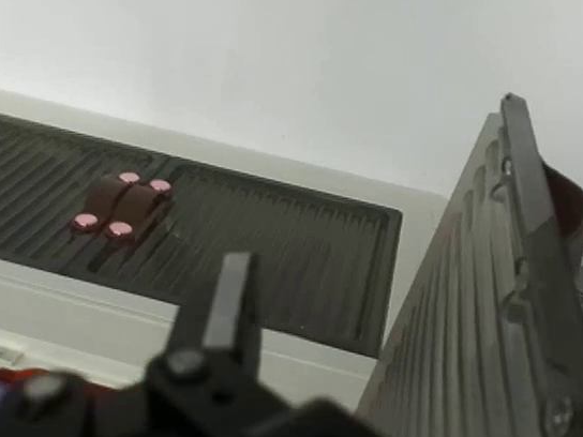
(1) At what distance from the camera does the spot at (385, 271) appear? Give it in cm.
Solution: 54.9 centimetres
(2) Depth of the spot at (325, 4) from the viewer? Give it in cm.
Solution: 63.2 centimetres
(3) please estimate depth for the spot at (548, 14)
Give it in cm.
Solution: 59.7 centimetres
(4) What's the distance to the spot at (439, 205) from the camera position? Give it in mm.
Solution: 661 millimetres
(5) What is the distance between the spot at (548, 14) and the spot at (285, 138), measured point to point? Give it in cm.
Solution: 24.1 centimetres
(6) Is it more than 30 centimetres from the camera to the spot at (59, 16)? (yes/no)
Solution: yes
